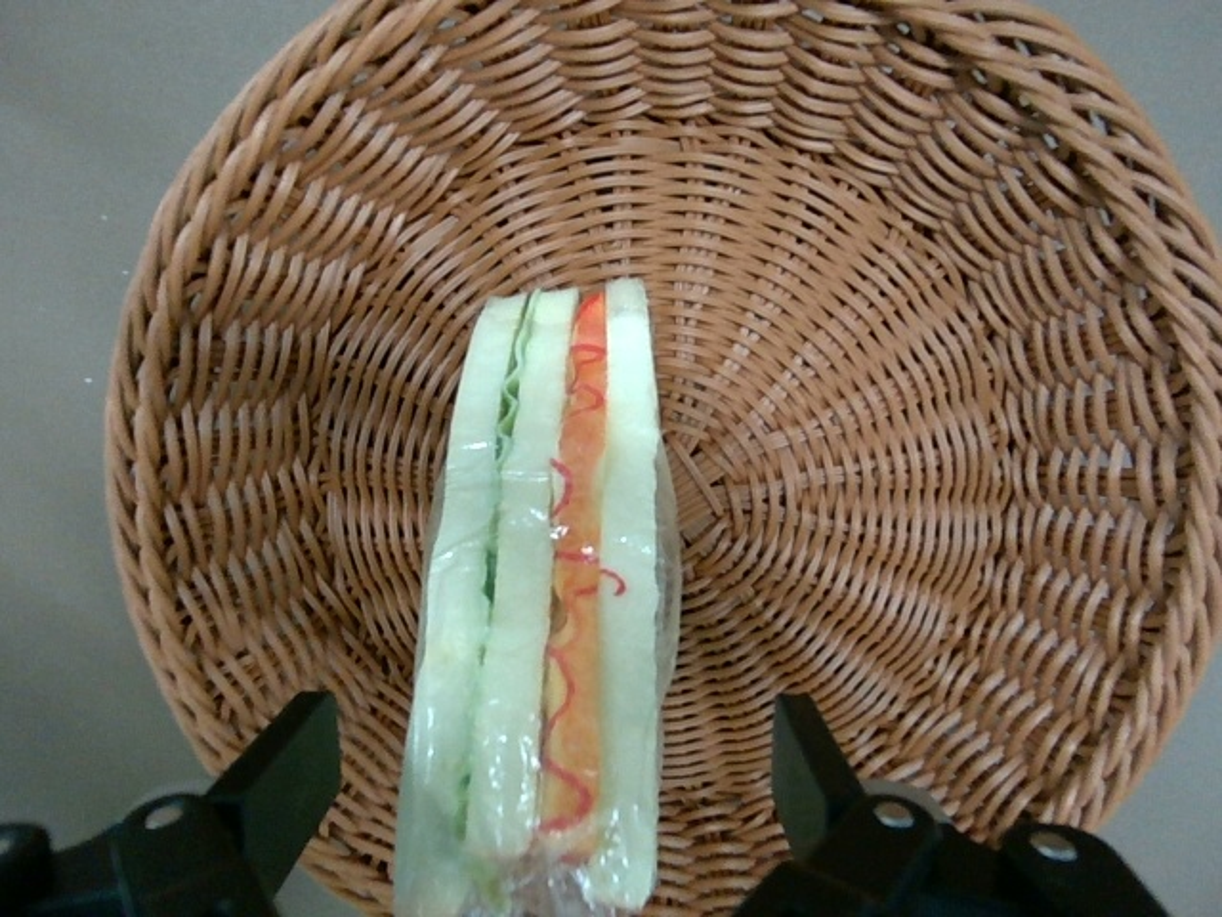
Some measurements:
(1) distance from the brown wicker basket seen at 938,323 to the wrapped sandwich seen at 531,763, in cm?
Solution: My estimate is 17 centimeters.
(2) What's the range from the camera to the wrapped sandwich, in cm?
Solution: It's about 14 centimeters away.
